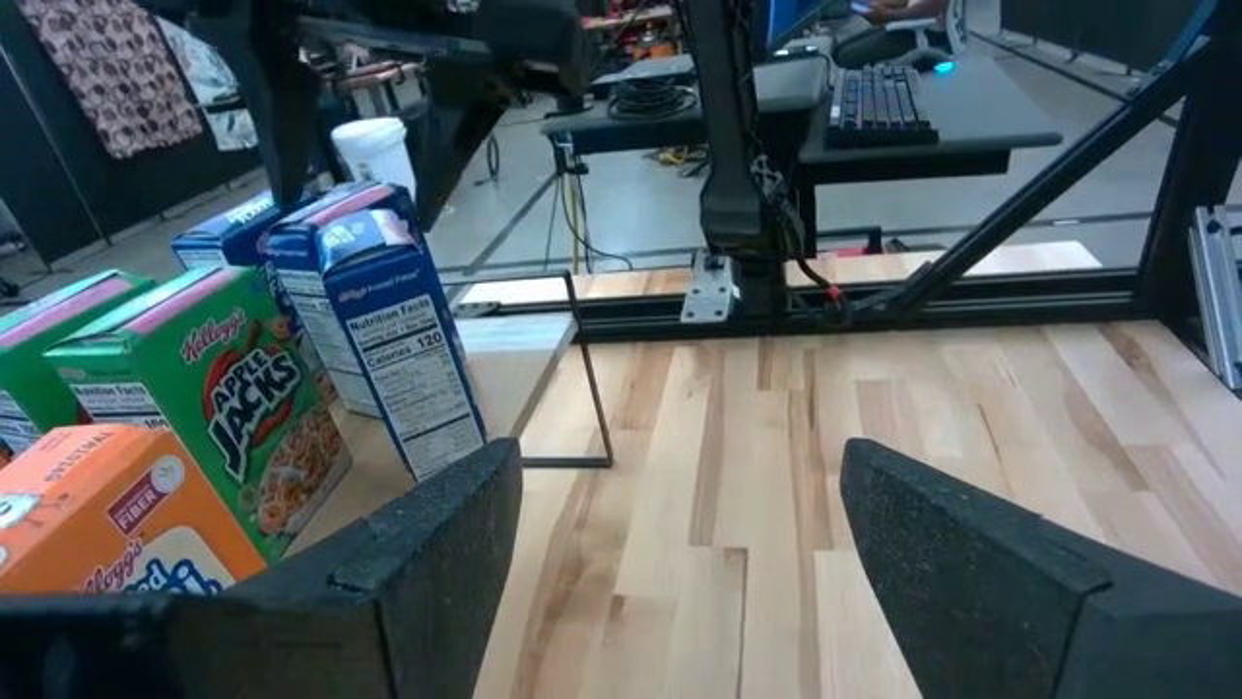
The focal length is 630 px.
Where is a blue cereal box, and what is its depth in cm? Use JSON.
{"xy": [381, 280], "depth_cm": 26.2}
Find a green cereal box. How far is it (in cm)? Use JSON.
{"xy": [187, 362], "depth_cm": 25.1}
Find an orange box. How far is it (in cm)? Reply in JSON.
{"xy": [119, 523], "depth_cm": 15.4}
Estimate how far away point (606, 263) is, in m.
2.948
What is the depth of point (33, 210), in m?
4.444
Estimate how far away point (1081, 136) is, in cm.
52.0
